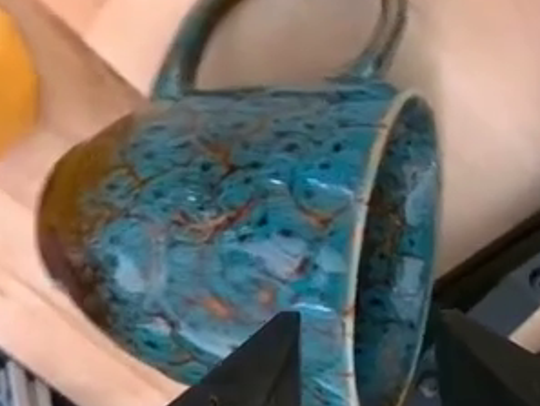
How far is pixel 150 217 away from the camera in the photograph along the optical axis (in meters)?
0.148

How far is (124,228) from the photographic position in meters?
0.151

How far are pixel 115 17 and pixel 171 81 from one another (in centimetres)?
5.2

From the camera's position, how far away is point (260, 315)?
0.450ft

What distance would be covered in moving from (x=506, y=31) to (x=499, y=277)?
81 millimetres

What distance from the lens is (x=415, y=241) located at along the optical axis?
0.192m

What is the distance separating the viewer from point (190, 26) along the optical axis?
0.640ft

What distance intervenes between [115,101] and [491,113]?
14.1cm

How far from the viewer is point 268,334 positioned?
0.094 meters

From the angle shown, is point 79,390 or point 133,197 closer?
point 133,197

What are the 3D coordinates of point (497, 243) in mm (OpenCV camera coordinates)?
(86, 15, 217)

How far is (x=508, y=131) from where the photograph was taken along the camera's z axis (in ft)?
0.645

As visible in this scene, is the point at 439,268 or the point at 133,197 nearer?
the point at 133,197

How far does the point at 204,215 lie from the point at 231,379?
6.8 cm

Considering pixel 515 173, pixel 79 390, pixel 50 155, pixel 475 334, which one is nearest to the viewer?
pixel 475 334

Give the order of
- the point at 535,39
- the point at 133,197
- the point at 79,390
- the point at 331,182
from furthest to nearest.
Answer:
the point at 79,390 → the point at 535,39 → the point at 133,197 → the point at 331,182

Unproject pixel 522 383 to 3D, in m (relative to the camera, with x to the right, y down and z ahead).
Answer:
(0.032, 0.023, 0.072)

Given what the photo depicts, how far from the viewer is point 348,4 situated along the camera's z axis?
0.193 m

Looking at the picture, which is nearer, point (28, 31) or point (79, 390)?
point (28, 31)

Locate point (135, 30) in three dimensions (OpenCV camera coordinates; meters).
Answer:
(-0.048, -0.062, 0.220)

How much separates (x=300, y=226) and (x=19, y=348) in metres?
0.266

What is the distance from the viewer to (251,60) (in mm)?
212
